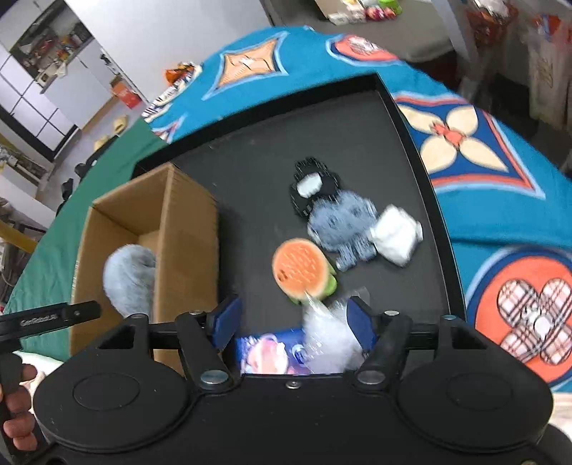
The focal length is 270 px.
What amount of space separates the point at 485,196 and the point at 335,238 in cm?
16.4

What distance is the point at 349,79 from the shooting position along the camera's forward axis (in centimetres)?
29.1

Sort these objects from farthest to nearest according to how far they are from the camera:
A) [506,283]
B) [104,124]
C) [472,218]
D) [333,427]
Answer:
1. [104,124]
2. [472,218]
3. [506,283]
4. [333,427]

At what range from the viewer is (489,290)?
19.3cm

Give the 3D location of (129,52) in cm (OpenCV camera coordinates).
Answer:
(-90.3, -101.7, 100.3)

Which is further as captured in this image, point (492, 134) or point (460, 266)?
point (492, 134)

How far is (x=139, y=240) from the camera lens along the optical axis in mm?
329

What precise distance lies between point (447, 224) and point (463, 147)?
0.330 ft

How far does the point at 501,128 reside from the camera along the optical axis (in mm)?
232

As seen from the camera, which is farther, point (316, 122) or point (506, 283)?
point (316, 122)

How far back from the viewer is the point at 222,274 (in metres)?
0.281

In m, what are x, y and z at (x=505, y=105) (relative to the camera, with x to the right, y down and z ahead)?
(0.522, -0.322, 0.438)

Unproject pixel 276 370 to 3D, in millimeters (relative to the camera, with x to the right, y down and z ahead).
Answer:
(-14, 112, 203)

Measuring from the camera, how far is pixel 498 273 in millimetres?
194

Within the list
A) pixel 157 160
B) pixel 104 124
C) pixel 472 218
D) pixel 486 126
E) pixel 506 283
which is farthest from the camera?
pixel 104 124

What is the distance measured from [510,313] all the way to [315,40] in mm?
535

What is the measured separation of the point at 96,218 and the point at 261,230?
0.715 ft

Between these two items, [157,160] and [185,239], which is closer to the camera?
[185,239]

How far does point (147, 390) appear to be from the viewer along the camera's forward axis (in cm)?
4.6

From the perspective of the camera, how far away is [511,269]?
0.189 metres

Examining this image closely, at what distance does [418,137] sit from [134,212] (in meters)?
0.347

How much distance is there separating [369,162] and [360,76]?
12.2 cm

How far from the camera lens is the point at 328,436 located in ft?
0.129
